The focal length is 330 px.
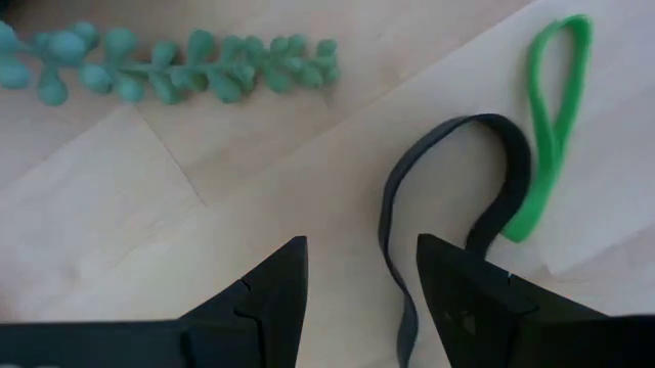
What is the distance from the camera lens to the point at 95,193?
5.03 inches

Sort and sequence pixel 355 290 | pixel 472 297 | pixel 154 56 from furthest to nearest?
pixel 355 290 > pixel 154 56 > pixel 472 297

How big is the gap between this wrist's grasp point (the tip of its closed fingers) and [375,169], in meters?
0.032

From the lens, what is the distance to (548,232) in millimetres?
132

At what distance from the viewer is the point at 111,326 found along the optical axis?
3.5 centimetres

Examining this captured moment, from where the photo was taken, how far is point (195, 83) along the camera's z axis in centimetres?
11.2

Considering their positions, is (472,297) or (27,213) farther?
(27,213)

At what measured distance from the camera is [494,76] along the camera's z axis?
0.400 feet

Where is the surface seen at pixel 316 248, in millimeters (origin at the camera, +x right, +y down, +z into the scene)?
(-5, 25, 133)

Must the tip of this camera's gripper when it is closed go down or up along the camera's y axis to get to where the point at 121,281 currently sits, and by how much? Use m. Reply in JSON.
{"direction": "down", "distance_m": 0.020}

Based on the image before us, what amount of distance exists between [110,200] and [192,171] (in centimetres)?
3.5

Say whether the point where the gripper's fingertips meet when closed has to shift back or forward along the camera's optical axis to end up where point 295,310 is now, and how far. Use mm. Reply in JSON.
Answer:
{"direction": "back", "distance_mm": 27}

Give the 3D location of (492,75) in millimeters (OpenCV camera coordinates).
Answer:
(60, -42, 122)

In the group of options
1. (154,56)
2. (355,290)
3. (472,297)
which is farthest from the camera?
(355,290)

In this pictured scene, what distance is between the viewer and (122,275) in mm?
133

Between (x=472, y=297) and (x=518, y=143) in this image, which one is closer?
(x=472, y=297)

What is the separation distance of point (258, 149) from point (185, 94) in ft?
0.109

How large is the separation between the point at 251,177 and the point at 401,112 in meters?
0.062

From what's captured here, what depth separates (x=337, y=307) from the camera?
0.137m

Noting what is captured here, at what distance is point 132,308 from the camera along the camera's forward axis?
0.136m

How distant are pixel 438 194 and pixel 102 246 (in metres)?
0.135

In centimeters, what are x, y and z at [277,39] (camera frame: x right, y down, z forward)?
(-1.9, -5.3, 11.8)

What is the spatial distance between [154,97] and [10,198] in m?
0.070

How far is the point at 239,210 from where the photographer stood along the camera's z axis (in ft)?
0.425

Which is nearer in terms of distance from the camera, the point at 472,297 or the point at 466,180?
the point at 472,297

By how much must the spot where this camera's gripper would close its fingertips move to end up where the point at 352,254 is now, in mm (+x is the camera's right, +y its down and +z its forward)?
(-1, 8, 24)
